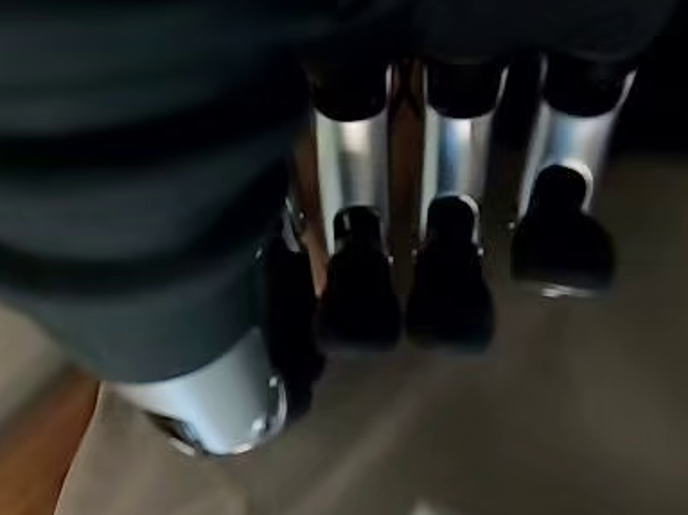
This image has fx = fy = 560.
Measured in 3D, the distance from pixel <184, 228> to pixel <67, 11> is 3.0 cm.
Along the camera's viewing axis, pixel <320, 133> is 13.4 cm out.
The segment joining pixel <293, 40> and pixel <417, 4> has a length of 2.2 cm.
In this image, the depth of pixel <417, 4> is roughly 8.2 cm.
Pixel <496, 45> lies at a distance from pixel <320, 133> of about 5.1 cm.
